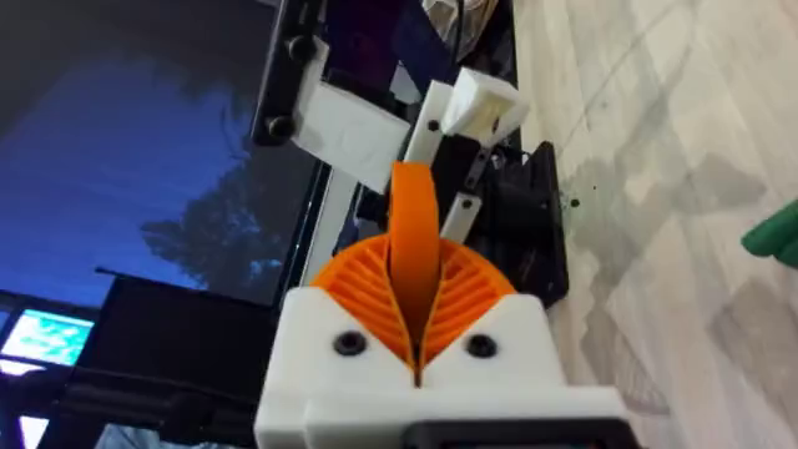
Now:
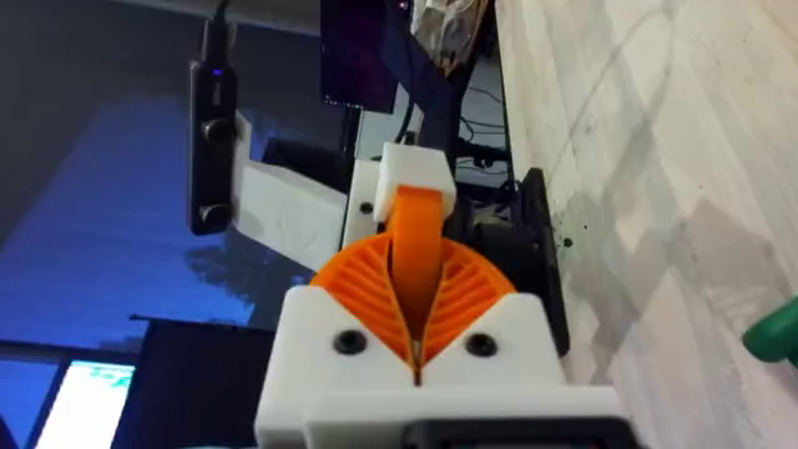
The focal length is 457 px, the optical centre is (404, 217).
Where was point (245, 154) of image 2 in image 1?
[317, 72]
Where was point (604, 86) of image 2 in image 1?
[623, 68]
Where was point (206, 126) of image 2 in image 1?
[289, 42]
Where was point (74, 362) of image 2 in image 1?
[26, 311]
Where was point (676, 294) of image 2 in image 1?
[677, 231]
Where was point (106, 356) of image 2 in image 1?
[63, 308]
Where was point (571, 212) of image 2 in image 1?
[581, 176]
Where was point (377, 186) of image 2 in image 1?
[446, 109]
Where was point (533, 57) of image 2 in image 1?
[551, 46]
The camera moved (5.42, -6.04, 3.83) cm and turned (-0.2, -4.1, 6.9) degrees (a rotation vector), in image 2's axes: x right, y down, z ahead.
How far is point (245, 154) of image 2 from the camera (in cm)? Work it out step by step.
Match in image 1: (317, 72)
Lens distortion: small
Corrected for the turn = (317, 72) rotated by (0.2, 4.1, -6.9) degrees = (334, 81)
Disparity in x = 334 - 245 = 89 px
Pixels from centre = 334 - 404 = -70 px
Depth = (focal length * move right - pixels from centre * move ahead) / disparity = (457 * 5.42 - (-70) * 3.83) / 89 = (2476.94 - (-268.1)) / 89 = 2745.04 / 89 = 30.8 cm
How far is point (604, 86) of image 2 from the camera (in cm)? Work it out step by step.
Match in image 1: (623, 68)
Lens distortion: small
Corrected for the turn = (623, 68) rotated by (0.2, 4.1, -6.9) degrees = (644, 33)
Disparity in y = 33 - 86 = -53 px
Pixels from centre = 33 - 217 = -184 px
Depth = (focal length * move down - pixels from centre * move ahead) / disparity = (457 * (-6.04) - (-184) * 3.83) / (-53) = (-2760.28 - (-704.72)) / (-53) = -2055.56 / (-53) = 38.8 cm
